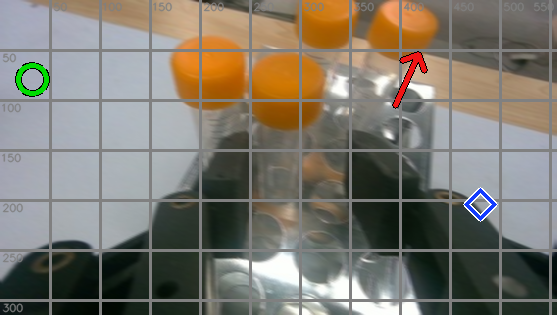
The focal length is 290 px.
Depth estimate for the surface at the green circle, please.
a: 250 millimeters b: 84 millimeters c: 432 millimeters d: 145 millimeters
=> a
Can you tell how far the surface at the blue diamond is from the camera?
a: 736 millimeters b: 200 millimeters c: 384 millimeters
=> b
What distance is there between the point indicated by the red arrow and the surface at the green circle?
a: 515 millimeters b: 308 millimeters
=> b
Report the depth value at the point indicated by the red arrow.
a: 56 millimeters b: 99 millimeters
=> b
